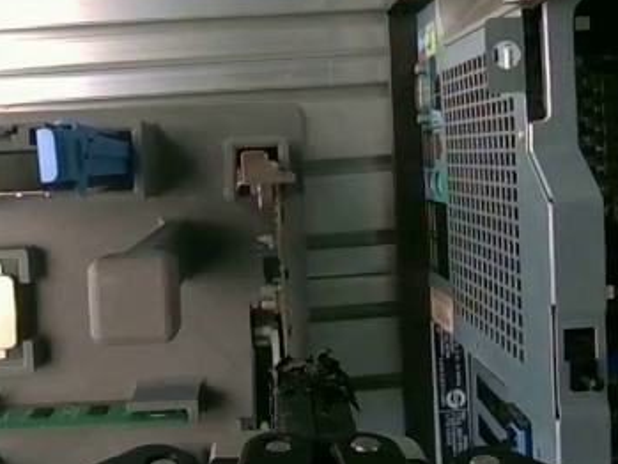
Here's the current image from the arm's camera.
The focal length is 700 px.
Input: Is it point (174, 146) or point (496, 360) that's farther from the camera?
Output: Point (174, 146) is more distant.
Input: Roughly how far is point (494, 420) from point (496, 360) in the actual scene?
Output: Around 7.8 cm, point to point.
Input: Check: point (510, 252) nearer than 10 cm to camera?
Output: nope
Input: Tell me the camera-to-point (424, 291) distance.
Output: 37.1 cm.
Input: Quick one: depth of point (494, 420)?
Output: That's 34.0 cm.
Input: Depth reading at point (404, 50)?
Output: 35.5 cm, roughly.
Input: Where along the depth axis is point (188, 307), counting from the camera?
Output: Estimated at 37.6 cm.
